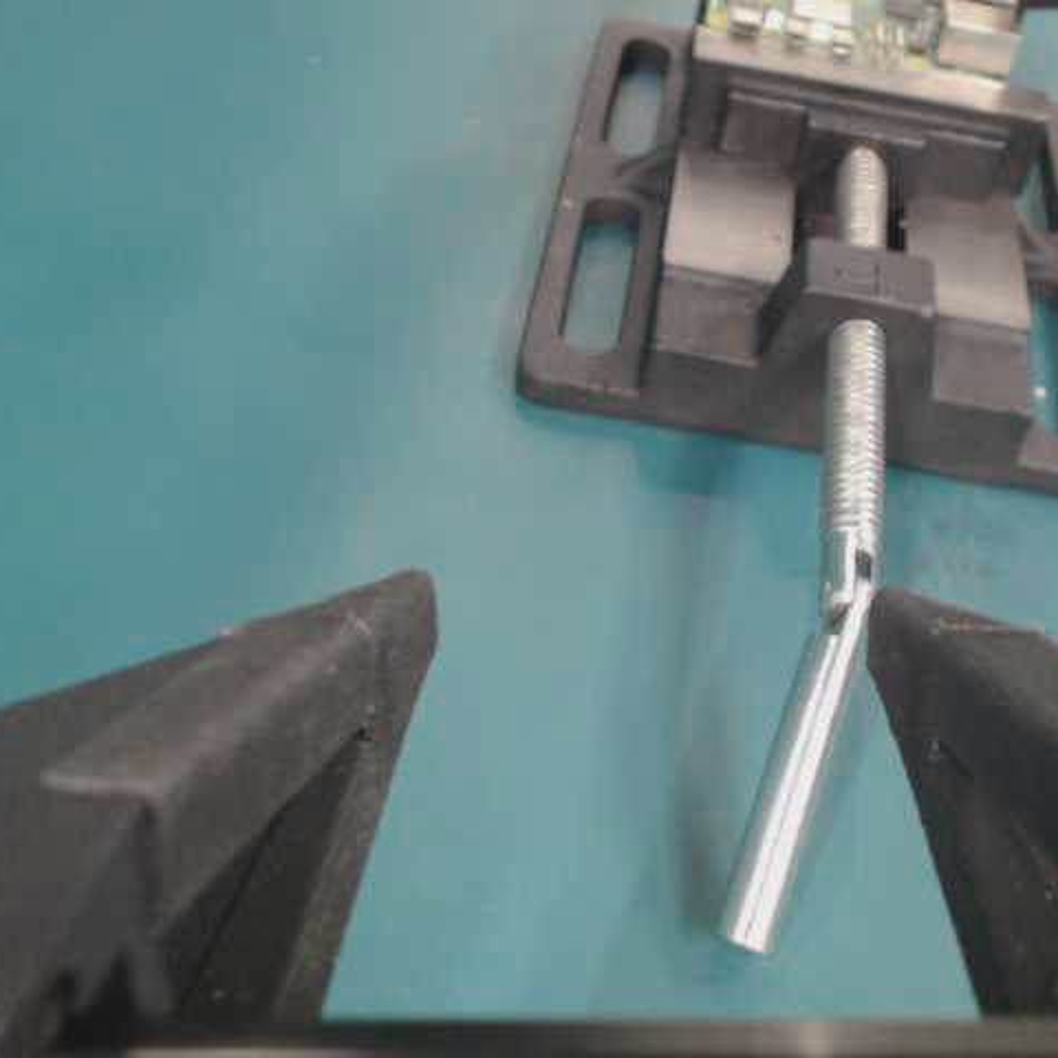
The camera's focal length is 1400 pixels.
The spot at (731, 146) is 33 mm above the tabletop.
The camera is 258 mm above the tabletop.
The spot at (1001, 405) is 27 mm above the tabletop.
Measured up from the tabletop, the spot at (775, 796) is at 27 mm.
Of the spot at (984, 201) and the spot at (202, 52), the spot at (202, 52) is lower.
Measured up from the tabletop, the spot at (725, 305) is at 27 mm.
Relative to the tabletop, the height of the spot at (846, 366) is 44 mm.
